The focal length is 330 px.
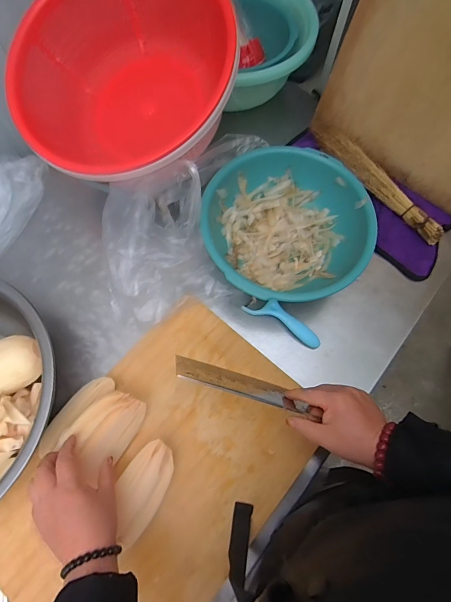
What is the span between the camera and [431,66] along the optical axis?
549mm

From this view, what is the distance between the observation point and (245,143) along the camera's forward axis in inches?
23.41

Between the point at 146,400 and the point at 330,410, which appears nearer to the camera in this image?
the point at 330,410

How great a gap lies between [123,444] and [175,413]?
8.5 centimetres

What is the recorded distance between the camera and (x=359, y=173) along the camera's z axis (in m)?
0.668

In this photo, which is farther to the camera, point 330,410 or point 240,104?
point 240,104

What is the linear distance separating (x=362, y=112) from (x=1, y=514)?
2.971ft

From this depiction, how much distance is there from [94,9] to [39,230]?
39.1 centimetres

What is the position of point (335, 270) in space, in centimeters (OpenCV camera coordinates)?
(18.9, -5.2, 57.4)

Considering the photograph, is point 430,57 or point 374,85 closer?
point 430,57

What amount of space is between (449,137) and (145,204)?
543 millimetres

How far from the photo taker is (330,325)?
0.603 meters

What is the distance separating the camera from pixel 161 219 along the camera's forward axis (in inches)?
22.57

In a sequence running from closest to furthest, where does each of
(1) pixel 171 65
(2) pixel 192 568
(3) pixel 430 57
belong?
(2) pixel 192 568 → (3) pixel 430 57 → (1) pixel 171 65

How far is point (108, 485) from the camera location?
0.425 metres

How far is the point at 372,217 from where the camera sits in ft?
1.784

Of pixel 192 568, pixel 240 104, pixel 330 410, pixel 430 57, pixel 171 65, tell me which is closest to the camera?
pixel 330 410

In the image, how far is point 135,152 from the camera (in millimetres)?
590

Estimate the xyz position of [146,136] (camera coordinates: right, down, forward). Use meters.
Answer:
(-0.141, -0.293, 0.595)

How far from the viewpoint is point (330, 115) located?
68.7 centimetres

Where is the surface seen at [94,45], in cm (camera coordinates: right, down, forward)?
(-23.3, -45.2, 59.3)

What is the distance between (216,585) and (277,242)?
0.534 m

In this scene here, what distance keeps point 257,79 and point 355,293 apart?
47.7 cm
